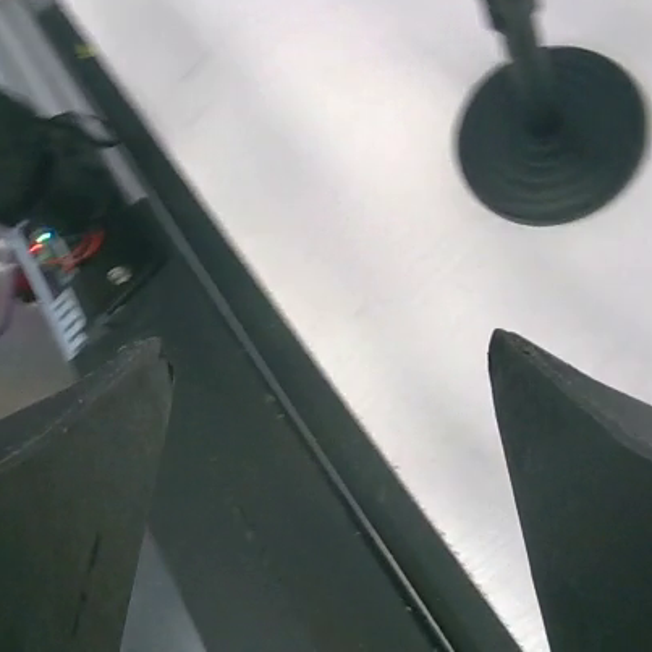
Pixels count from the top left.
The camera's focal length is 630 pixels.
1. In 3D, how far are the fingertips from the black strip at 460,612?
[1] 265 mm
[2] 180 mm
[1] 265 mm
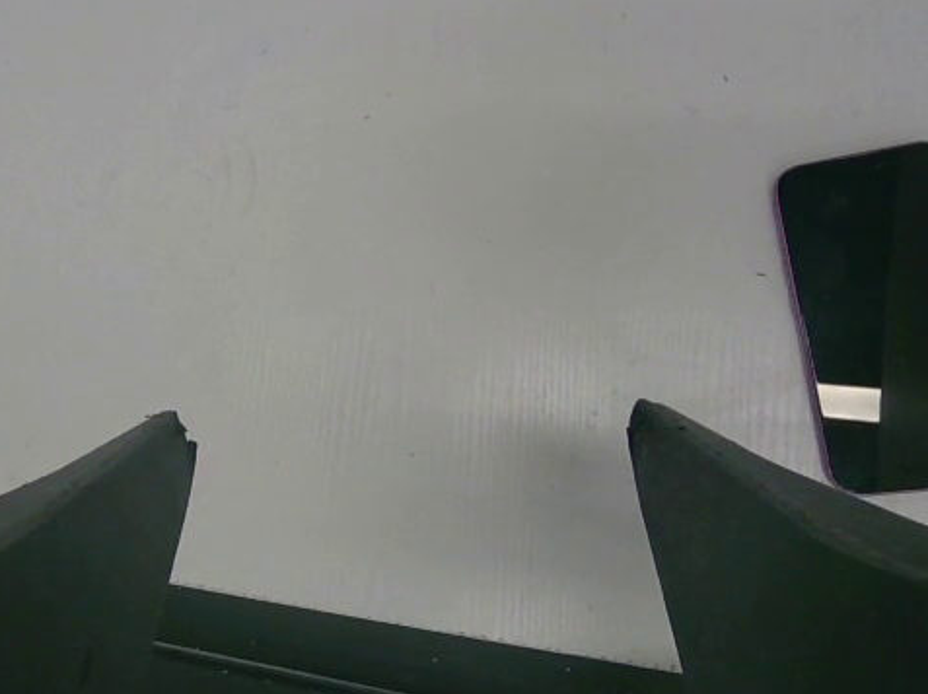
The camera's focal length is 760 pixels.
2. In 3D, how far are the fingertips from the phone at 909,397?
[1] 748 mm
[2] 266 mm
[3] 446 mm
[2] 266 mm
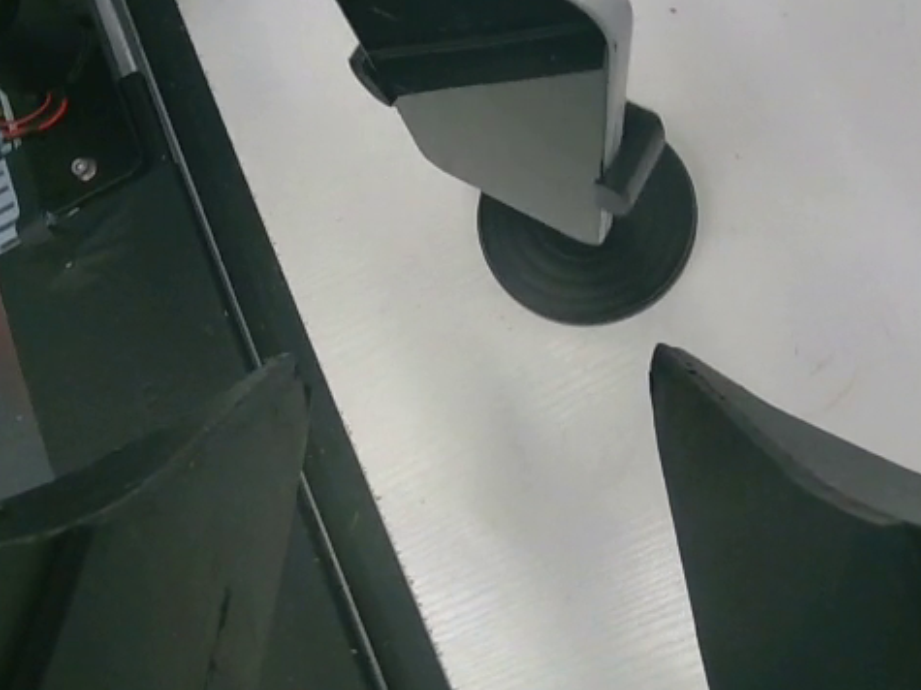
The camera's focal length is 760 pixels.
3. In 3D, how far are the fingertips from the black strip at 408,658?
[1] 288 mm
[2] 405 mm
[1] 288 mm
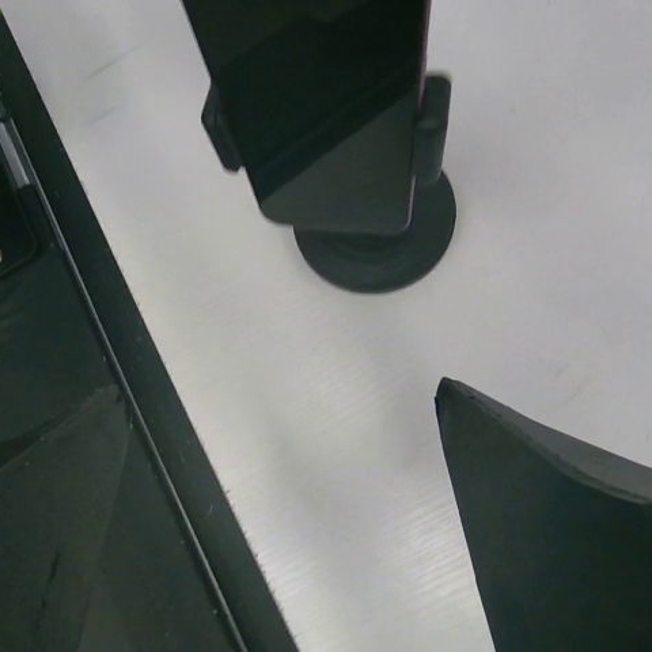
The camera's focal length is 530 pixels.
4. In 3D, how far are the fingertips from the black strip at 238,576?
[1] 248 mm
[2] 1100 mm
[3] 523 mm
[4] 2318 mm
[1] 248 mm
